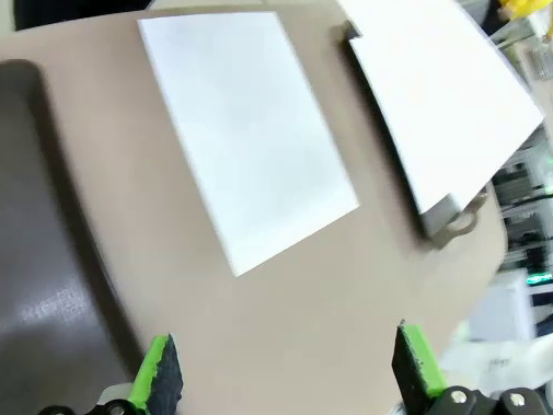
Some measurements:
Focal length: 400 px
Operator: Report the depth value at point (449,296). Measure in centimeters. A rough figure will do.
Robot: 65
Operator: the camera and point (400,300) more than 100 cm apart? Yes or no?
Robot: no
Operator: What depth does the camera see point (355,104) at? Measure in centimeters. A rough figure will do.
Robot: 58
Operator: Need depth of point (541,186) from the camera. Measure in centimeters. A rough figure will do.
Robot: 195
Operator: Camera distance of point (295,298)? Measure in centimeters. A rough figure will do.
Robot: 44
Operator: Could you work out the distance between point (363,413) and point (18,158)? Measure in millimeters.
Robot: 493
